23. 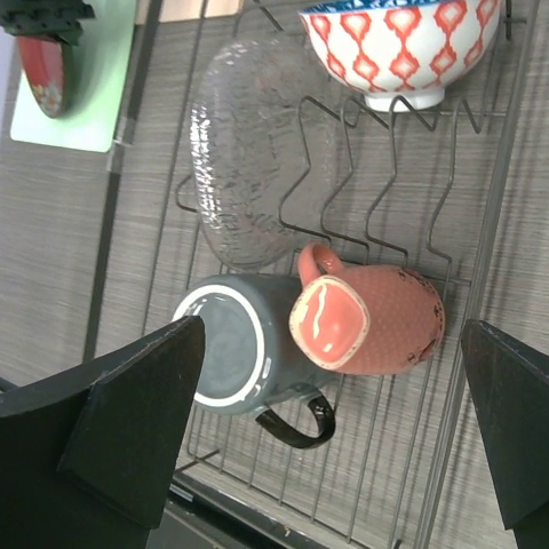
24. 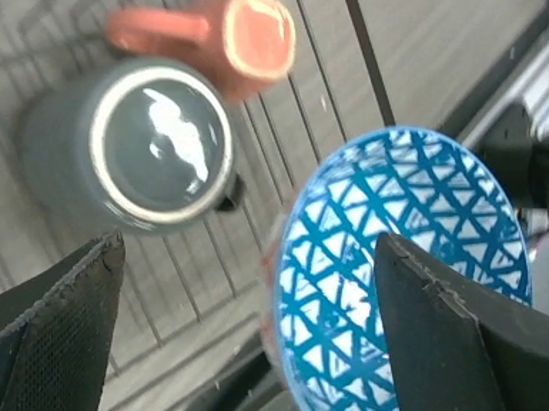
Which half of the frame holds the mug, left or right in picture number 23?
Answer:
right
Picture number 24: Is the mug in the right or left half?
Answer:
left
